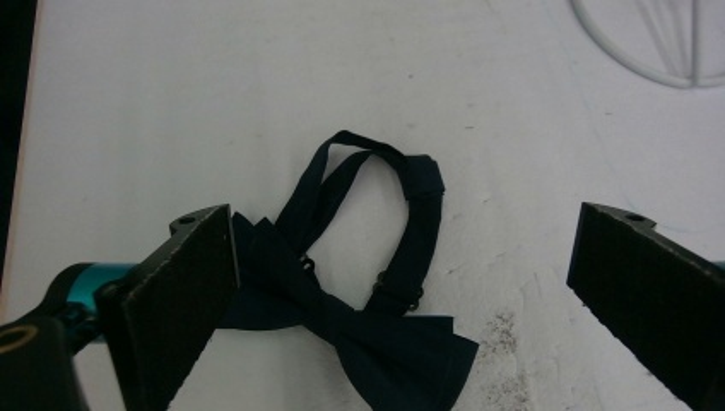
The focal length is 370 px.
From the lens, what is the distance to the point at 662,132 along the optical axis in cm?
21.8

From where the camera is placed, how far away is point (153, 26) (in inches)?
8.16

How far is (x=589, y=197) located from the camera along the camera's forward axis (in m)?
0.20

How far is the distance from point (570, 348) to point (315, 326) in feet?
0.39

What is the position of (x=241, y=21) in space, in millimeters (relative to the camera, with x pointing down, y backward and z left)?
(-106, -214, 70)

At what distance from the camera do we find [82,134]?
184 millimetres

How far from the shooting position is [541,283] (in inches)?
7.17

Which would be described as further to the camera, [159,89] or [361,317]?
[159,89]

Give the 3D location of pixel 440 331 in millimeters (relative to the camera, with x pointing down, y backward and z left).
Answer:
(52, -153, -32)

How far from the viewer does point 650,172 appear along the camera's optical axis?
0.21 m

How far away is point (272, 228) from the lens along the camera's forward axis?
6.77 inches

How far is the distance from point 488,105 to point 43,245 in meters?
0.23

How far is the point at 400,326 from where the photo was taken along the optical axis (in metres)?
0.15

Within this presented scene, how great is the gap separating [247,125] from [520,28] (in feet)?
0.59

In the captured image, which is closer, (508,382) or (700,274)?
(700,274)

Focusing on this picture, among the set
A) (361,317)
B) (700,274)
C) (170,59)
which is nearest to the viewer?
(700,274)

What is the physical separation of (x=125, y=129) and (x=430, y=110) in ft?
0.52
